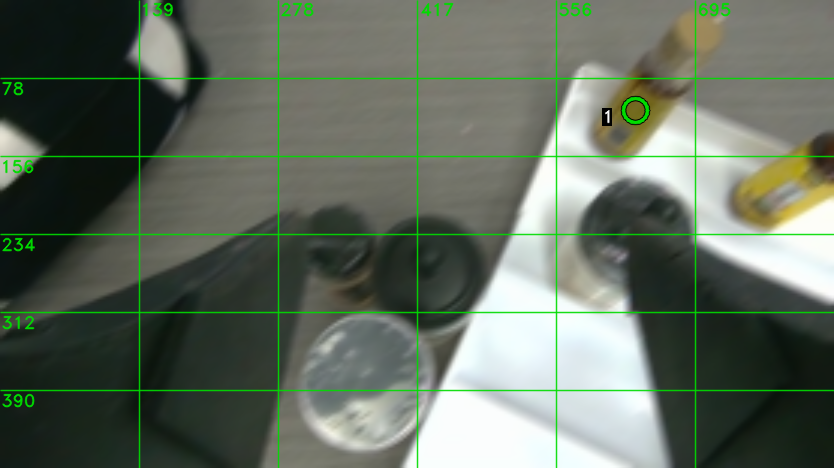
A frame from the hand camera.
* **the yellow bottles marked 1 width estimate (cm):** 3.7
